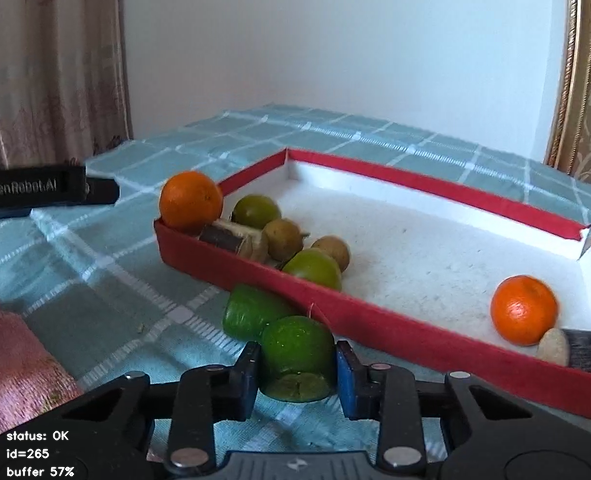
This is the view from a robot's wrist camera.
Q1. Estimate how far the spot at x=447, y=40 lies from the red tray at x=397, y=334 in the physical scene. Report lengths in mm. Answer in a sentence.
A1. The spot at x=447, y=40 lies at a distance from the red tray at x=397, y=334 of about 821 millimeters.

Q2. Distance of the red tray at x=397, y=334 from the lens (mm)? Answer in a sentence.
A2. The depth at the red tray at x=397, y=334 is 166 millimeters.

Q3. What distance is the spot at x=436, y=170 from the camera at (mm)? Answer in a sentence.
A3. The spot at x=436, y=170 appears at a camera distance of 441 millimeters.

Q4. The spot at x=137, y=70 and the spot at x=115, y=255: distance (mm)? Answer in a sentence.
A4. In the real scene, the spot at x=137, y=70 and the spot at x=115, y=255 are separated by 987 millimeters, point to point.

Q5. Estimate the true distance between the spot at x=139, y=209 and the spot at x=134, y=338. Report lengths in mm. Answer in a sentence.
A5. The estimated distance from the spot at x=134, y=338 to the spot at x=139, y=209 is 172 millimeters.

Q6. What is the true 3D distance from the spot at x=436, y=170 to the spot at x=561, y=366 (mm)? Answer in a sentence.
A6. In the real scene, the spot at x=436, y=170 and the spot at x=561, y=366 are separated by 351 millimeters, point to point.

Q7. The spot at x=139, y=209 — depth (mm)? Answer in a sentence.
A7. The spot at x=139, y=209 has a depth from the camera of 324 millimeters.

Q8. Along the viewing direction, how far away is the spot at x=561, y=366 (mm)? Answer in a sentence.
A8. From the viewpoint of this photo, the spot at x=561, y=366 is 129 millimeters away.

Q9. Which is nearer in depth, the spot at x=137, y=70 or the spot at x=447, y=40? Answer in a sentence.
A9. Of the spot at x=137, y=70 and the spot at x=447, y=40, nearest the camera position is the spot at x=447, y=40.

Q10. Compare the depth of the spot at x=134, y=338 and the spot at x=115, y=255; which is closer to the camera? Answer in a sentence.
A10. In this photo, of the spot at x=134, y=338 and the spot at x=115, y=255, the one closer to the camera is the spot at x=134, y=338.

